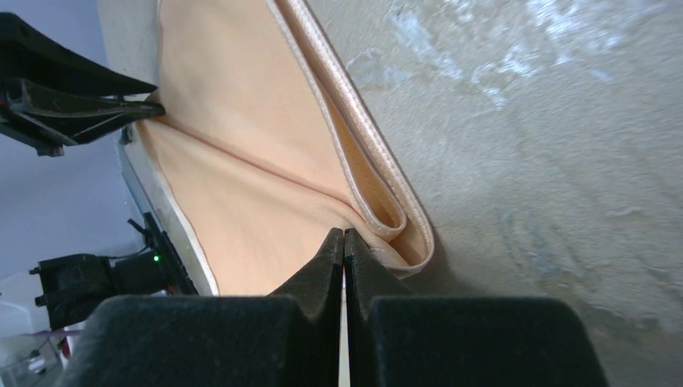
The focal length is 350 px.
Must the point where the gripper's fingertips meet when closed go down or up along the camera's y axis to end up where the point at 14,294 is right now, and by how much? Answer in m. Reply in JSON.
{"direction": "down", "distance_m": 0.094}

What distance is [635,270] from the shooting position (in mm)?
78

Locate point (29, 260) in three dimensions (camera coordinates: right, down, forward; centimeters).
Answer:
(-63.2, 12.0, 68.5)

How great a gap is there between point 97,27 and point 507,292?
663 millimetres

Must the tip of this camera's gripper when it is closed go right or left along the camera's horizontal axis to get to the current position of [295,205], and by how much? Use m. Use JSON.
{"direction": "left", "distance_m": 0.026}

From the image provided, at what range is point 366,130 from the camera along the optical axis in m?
0.130

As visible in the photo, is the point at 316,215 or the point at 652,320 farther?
the point at 316,215

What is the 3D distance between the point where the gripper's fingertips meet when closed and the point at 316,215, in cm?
2.5

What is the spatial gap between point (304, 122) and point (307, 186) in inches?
1.24

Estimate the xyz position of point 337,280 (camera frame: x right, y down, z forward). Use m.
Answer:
(-0.003, 0.020, 0.089)

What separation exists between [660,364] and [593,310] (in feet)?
0.052

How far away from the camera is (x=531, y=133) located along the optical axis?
0.286ft

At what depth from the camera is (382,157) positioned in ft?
0.417

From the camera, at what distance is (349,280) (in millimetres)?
89

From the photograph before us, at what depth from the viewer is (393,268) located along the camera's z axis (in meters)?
0.129

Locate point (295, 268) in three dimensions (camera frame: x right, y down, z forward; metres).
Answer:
(-0.031, 0.040, 0.206)

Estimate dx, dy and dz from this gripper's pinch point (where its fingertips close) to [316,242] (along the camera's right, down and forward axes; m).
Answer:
(-0.014, 0.007, 0.028)

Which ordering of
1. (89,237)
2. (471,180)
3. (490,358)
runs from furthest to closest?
(89,237) > (471,180) > (490,358)

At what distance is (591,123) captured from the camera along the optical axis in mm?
77

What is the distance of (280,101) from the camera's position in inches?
6.81

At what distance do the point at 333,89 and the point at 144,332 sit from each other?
123 millimetres

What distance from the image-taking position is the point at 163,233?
1.712 feet

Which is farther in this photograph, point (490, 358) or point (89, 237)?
point (89, 237)

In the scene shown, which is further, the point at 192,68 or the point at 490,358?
the point at 192,68

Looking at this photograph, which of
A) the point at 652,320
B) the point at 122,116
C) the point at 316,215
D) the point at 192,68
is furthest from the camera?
the point at 122,116

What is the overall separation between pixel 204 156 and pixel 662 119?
0.872ft

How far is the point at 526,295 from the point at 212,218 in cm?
26.4
